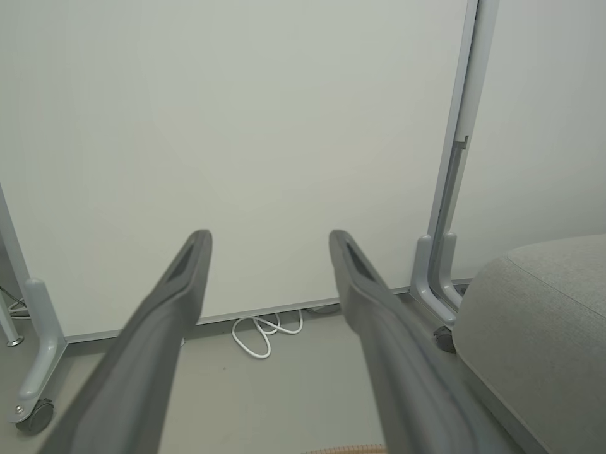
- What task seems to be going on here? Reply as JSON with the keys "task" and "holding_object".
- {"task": "unclear", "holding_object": false}
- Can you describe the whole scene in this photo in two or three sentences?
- Two grey gripper fingers reach forward over a grey floor toward large white panels standing on grey legs with dark wheels. A loop of white cord lies on the floor by the bottom edge of the middle panel. A rounded, light grey fabric-covered piece of furniture sits on the right.
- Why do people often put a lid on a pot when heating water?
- A lid keeps heat from escaping, so the water boils sooner.
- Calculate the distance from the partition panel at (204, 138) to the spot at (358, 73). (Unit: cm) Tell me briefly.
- Roughly 34.8 centimeters in a straight line.
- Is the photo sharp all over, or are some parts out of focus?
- The nearest parts of the gripper look soft and blurred, while the things farther away are fairly clear.
